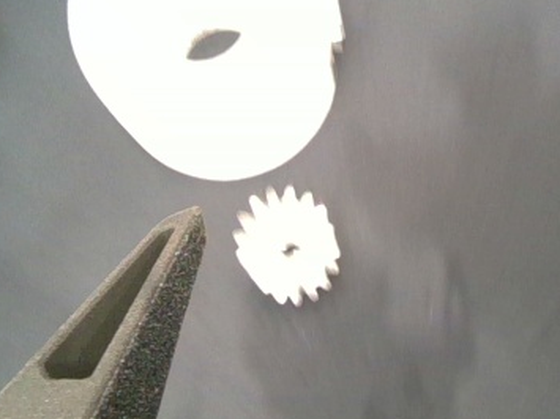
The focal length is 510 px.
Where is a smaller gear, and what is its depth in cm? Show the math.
Location: (287, 246)
Edge pixels: (266, 192), (306, 295)
Apparent size = √((306 − 266)² + (295 − 192)²) = 110 px
Actual size ≈ 6.7 cm
Depth = focal length × actual size / apparent size = 510 × 6.7 / 110 = 31.1 cm
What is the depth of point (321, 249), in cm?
30.4
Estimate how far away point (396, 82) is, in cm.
31.7
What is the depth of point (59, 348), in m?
0.083
